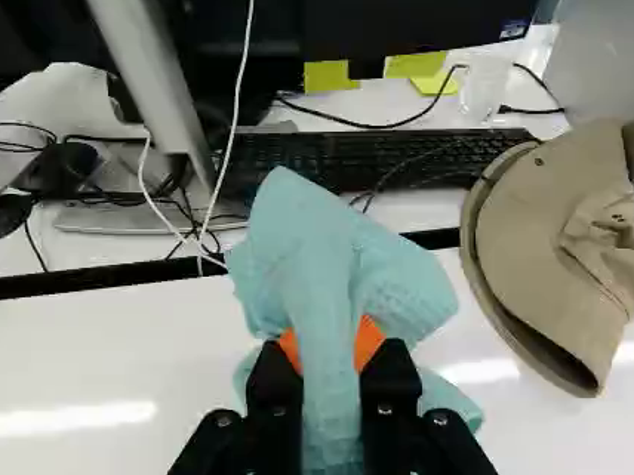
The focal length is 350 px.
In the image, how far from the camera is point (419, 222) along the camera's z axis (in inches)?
16.53

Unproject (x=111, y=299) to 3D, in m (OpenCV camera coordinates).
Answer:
(-0.209, 0.064, 0.363)

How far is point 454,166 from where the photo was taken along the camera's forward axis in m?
0.445

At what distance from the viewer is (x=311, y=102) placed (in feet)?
2.006

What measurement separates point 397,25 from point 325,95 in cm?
25.7

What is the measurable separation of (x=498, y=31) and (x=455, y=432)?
0.456 metres

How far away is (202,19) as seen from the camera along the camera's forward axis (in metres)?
0.365

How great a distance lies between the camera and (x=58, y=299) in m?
0.363

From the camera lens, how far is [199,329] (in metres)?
0.337

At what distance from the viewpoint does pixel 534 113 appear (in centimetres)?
57.2

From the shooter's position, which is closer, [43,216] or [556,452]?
[556,452]

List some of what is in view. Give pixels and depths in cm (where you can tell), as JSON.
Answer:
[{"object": "hat", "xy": [582, 249], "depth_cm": 34.1}, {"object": "green towel", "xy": [325, 265]}]

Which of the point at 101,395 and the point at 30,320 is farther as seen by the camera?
the point at 30,320

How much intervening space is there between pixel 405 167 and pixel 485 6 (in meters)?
0.182

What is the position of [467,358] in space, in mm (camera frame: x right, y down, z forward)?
(137, 111, 309)

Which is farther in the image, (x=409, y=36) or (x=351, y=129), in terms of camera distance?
(x=351, y=129)

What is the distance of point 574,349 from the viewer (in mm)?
271

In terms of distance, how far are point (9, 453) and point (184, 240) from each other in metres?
0.226
